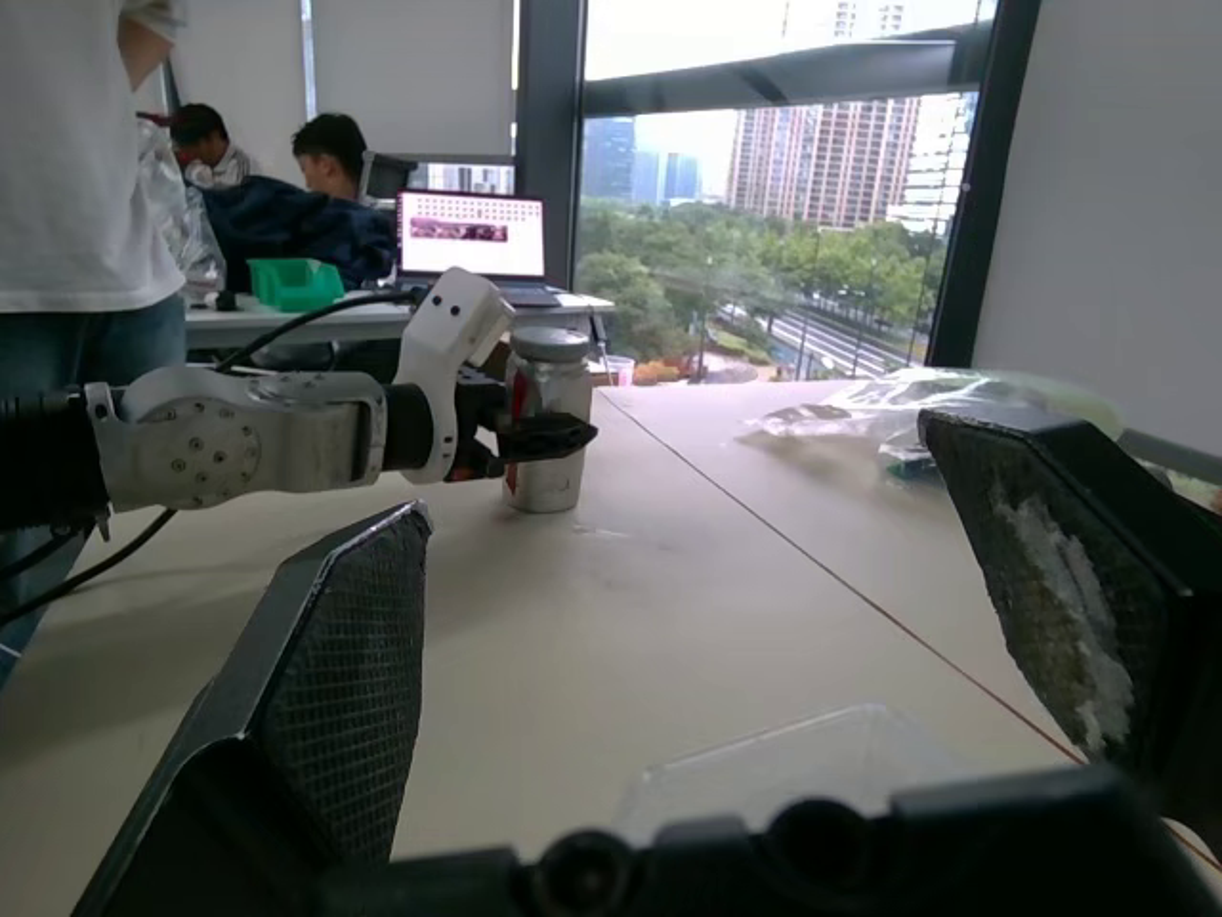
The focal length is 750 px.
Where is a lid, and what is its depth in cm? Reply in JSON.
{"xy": [554, 344], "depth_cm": 45.2}
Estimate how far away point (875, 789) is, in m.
0.250
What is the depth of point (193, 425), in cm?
31.4
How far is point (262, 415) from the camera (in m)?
0.327
